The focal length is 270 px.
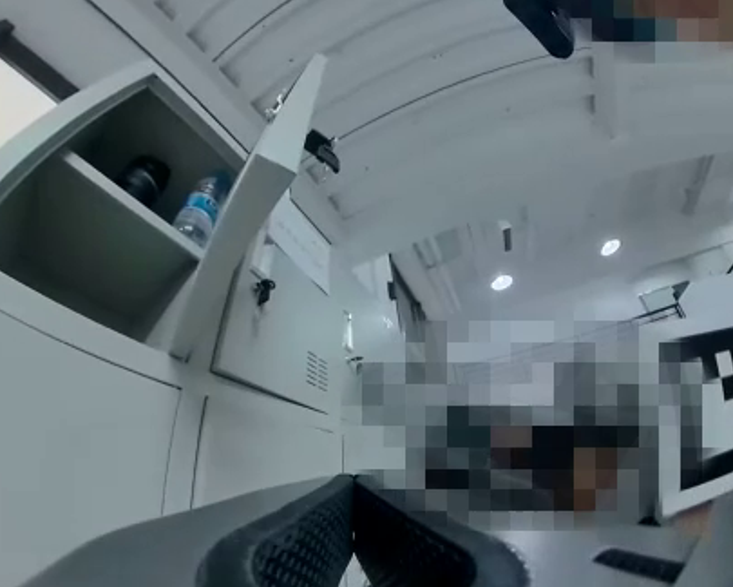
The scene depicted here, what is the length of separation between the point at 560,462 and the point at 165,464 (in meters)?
0.304

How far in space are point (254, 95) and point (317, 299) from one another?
4.447 ft

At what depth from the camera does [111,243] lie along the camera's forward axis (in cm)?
33.9

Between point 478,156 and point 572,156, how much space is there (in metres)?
0.659

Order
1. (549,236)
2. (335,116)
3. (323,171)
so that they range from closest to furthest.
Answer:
(335,116)
(323,171)
(549,236)

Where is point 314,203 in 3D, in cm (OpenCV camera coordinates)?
(-31.2, -54.9, 163.7)

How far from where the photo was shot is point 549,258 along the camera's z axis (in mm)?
5071

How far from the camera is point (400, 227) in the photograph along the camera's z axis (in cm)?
173.5

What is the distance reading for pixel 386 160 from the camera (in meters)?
1.629

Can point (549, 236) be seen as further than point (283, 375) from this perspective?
Yes

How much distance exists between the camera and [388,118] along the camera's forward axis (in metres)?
1.433

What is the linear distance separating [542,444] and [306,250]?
1.855 ft

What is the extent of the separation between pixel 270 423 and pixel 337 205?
1728mm

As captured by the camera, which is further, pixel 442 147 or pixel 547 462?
pixel 442 147

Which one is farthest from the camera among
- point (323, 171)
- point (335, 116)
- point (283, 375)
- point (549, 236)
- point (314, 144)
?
point (549, 236)

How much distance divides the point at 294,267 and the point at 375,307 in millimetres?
437

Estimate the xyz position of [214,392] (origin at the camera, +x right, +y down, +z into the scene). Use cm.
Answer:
(-17.8, 11.1, 27.7)

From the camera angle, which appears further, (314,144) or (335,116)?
(335,116)

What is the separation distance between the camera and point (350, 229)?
186.3 centimetres

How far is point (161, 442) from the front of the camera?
0.197m

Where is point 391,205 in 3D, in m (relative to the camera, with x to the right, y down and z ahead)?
(0.171, -0.595, 1.846)

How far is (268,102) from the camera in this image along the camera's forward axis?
51.17 inches

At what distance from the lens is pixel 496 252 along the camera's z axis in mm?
5089
